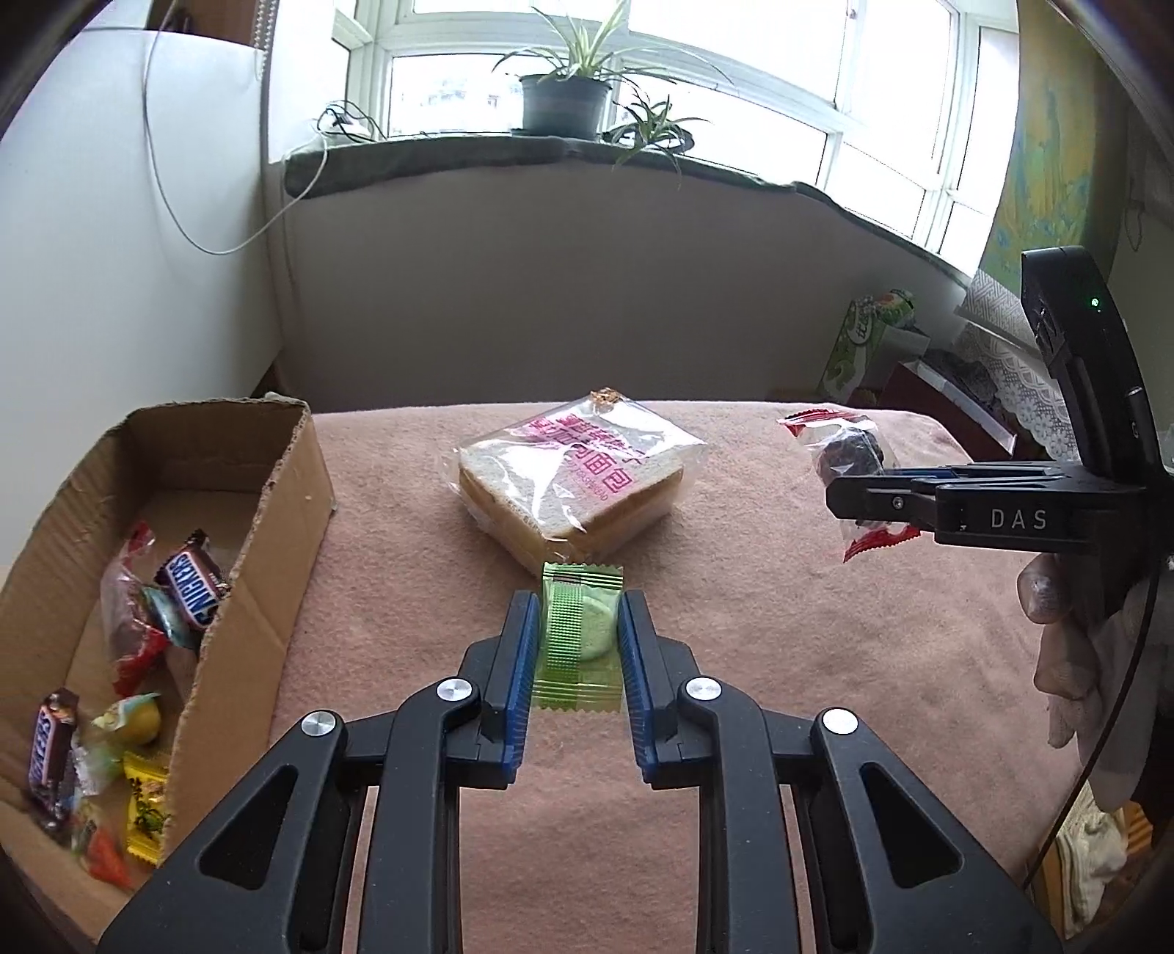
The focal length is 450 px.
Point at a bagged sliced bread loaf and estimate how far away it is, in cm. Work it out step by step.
Pixel: (579, 478)
Edge pixels: (478, 523), (696, 437)
Span in the image = √((696 − 478)² + (523 − 437)²) = 234 px
True span ≈ 12.0 cm
Distance from the camera = focal length × true span / span in the image = 450 × 12.0 / 234 = 23.1 cm
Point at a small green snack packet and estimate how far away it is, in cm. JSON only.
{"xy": [575, 637], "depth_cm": 11.4}
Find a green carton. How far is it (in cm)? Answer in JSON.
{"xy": [864, 345], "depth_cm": 78.6}
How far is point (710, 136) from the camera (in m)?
1.13
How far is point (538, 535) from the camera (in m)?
0.19
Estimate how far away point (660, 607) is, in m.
0.21
